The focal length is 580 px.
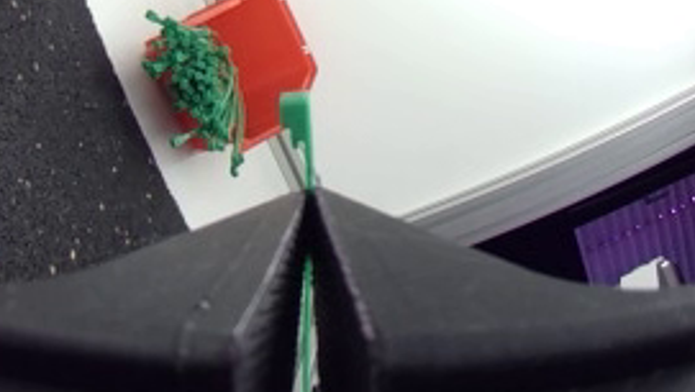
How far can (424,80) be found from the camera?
2.812ft

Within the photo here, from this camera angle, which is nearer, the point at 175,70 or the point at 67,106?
the point at 67,106

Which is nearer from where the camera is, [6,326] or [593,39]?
[6,326]

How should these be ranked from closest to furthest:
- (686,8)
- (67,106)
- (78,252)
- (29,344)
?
1. (29,344)
2. (78,252)
3. (67,106)
4. (686,8)

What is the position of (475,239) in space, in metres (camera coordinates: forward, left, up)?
(0.904, -0.200, -0.074)

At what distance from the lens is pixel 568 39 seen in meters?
0.81

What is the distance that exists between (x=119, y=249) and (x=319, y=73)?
1.704ft

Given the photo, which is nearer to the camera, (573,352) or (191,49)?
(573,352)

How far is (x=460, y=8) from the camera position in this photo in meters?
0.81

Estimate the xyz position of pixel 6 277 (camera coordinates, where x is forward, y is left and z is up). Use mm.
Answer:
(301, 196, -59)

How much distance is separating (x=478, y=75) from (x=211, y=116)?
483 mm

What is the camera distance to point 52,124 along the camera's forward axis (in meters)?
0.38

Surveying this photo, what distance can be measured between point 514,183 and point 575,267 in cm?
140.2

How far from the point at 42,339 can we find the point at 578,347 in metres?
0.04

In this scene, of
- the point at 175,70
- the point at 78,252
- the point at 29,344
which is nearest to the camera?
the point at 29,344

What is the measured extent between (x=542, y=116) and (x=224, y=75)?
52.1 cm

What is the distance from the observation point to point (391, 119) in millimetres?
884

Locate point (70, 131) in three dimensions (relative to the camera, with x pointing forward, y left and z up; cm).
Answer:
(40.3, 20.8, 4.1)

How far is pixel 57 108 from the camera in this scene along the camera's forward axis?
0.39 meters

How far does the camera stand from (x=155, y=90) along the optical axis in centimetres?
57.5

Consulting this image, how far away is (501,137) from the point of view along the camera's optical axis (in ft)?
2.88

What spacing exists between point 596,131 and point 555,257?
4.483 ft

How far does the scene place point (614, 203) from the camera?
2628 millimetres
